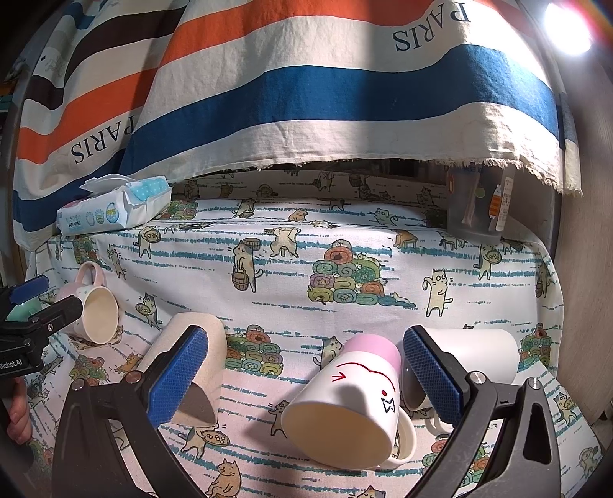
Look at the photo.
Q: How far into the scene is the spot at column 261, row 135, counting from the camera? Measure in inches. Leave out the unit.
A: 8.7
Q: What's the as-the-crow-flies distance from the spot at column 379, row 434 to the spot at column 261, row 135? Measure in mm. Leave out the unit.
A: 275
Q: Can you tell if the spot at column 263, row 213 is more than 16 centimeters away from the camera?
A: yes
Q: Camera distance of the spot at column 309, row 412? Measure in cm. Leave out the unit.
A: 12.2
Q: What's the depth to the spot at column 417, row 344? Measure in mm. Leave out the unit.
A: 95
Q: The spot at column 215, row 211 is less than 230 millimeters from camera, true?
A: no
